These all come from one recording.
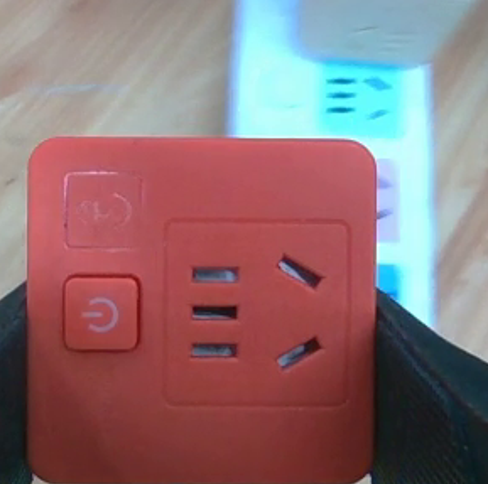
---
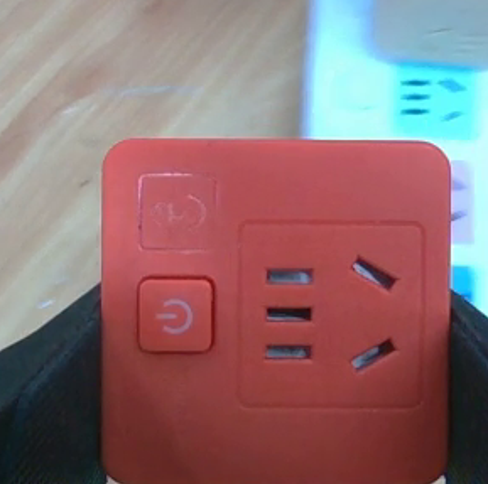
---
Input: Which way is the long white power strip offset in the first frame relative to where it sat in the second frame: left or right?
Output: left
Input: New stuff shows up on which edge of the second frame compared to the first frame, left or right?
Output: left
